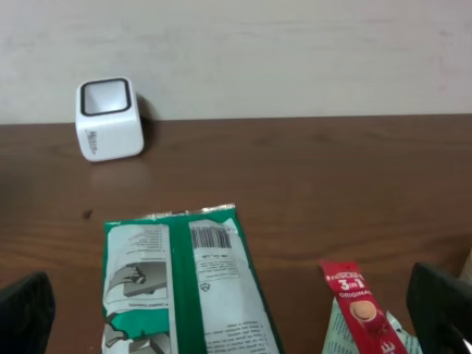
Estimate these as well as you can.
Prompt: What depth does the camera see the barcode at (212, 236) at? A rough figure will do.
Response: 0.34 m.

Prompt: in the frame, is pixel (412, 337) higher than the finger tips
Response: No.

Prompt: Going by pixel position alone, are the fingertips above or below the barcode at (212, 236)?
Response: Below.

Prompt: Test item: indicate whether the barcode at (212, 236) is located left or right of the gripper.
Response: Left.

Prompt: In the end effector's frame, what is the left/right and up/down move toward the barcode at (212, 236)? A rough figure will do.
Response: 0.01 m left; 0.13 m down.

